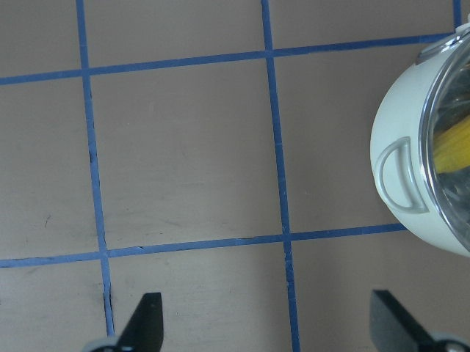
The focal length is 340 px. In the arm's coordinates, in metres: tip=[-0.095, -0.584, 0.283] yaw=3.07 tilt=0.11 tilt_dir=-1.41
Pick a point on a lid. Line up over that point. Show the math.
Lid: pixel (444, 132)
Where the gripper would land: (252, 221)
Error right in the image ~ 0.207 m
Error up in the image ~ 0.104 m
Image right, in the arm's axes = (cos(yaw), sin(yaw)) = (cos(3.07), sin(3.07)) = (-0.997, 0.072)
Image up, in the arm's axes = (-sin(yaw), cos(yaw)) = (-0.072, -0.997)
Move = error right * image right + error up * image up = 0.207 * (-0.997, 0.072) + 0.104 * (-0.072, -0.997) = (-0.214, -0.089) m
Goal = tip + move = (-0.095, -0.584) + (-0.214, -0.089) = (-0.309, -0.673) m
Distance to move = sqrt((-0.214)**2 + (-0.089)**2) = 0.232 m
Lined up before the move (within 0.02 m)? 0.232 >= 0.02, so no
